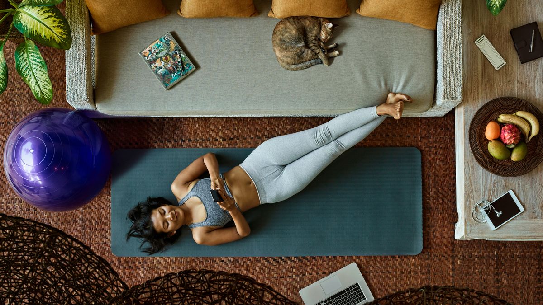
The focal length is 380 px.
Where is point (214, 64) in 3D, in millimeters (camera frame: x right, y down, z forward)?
(-315, -489, 2121)

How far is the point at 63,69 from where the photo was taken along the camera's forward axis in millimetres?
2539

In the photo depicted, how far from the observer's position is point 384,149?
2.45m

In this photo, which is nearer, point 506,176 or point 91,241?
point 506,176

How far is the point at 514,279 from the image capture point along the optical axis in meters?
2.47

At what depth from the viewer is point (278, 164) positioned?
2199mm

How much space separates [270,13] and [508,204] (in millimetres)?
1675

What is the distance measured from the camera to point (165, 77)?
6.90 feet

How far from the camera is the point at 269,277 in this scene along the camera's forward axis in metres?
2.48

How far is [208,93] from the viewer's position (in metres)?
2.11

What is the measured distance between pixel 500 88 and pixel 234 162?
5.24ft

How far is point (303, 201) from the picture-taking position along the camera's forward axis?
241cm

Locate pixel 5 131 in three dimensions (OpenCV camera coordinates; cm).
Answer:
(-178, -14, 256)

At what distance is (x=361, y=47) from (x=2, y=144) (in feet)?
7.86

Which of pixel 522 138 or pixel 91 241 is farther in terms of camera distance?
pixel 91 241

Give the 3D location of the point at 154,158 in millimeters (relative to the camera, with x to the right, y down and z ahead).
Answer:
(-754, 38, 2457)

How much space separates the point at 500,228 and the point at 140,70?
2.15 metres

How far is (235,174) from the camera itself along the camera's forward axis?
2.24 m

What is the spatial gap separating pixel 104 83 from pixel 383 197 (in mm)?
1792

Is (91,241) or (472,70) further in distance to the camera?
(91,241)

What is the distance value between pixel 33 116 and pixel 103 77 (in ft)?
1.37
